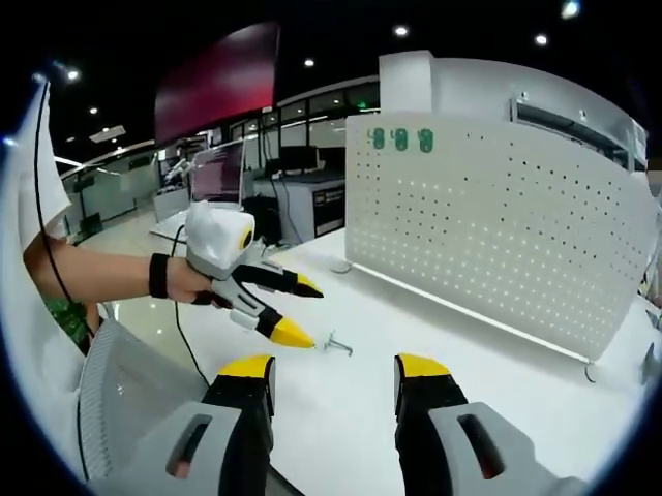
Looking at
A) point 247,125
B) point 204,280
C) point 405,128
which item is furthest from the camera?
point 247,125

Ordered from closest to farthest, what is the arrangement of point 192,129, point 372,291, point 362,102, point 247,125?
point 372,291 < point 192,129 < point 362,102 < point 247,125

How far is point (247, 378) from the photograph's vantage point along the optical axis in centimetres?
7.8

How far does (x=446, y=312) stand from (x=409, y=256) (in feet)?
0.47

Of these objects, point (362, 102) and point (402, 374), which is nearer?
point (402, 374)

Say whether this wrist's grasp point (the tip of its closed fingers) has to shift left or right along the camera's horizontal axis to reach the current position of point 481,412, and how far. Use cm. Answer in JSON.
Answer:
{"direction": "right", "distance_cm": 3.6}

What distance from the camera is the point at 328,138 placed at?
3868mm

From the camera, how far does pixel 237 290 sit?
228 millimetres

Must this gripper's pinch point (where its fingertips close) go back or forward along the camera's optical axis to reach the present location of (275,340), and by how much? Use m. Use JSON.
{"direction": "forward", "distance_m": 0.098}

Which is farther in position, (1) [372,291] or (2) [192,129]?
(2) [192,129]

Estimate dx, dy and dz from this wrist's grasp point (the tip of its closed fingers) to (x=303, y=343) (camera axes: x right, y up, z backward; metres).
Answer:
(-0.046, -0.042, -0.099)

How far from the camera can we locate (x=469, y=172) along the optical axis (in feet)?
0.98

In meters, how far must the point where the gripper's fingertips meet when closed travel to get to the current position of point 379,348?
0.23

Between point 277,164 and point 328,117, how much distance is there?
75.93 inches

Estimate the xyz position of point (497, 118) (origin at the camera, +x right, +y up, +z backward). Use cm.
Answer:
(187.0, 158.5, -160.6)

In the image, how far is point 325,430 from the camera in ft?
0.66

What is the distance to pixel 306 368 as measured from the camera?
29.1 centimetres

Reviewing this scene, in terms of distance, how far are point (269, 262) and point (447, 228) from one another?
312 millimetres

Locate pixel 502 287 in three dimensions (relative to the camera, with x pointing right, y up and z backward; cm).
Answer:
(30.9, -5.9, -31.3)

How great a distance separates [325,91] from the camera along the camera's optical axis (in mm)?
3410

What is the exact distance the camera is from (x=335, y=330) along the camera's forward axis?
365mm

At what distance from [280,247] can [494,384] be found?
2497 millimetres

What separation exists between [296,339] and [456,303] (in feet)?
1.11

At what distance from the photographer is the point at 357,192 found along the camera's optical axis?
0.48m

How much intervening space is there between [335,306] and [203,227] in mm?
298

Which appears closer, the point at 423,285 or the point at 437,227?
the point at 437,227

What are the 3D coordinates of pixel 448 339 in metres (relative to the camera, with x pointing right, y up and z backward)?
(0.200, -0.147, -0.327)
